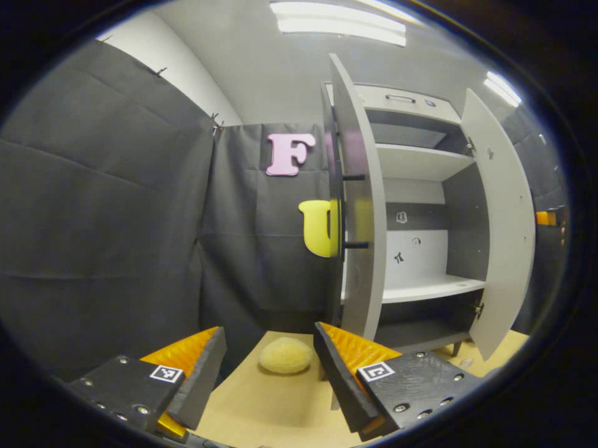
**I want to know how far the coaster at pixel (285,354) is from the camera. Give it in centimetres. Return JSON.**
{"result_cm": 56.2}

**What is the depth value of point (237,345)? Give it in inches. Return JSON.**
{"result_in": 36.7}

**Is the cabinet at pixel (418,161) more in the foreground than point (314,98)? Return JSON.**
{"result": true}

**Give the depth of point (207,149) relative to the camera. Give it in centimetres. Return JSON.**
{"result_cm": 112.3}

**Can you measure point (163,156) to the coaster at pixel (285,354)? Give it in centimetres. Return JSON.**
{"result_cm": 110.4}

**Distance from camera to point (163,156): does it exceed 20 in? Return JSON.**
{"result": true}

